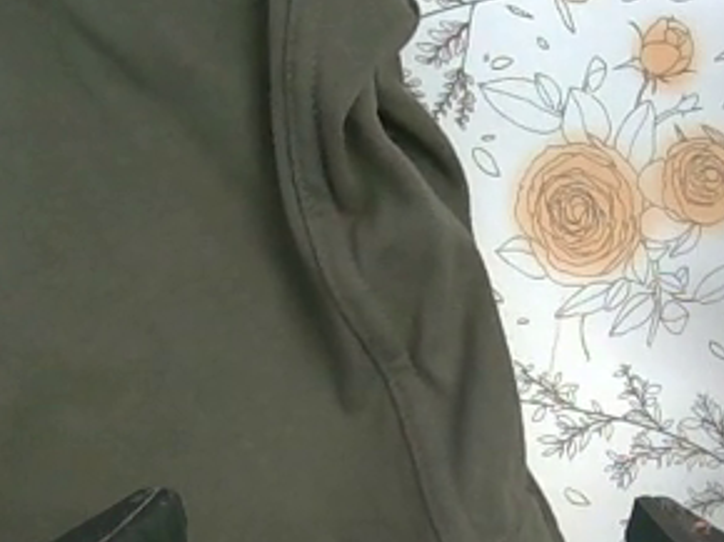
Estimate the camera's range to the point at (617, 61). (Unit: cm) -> roughly 29 centimetres
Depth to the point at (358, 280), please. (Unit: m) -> roughly 0.23 metres
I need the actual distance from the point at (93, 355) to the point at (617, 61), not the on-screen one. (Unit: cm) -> roughly 17 centimetres
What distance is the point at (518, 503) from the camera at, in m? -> roughly 0.23 metres
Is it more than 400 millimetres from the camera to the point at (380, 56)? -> no
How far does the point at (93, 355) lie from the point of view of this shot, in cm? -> roughly 22 centimetres
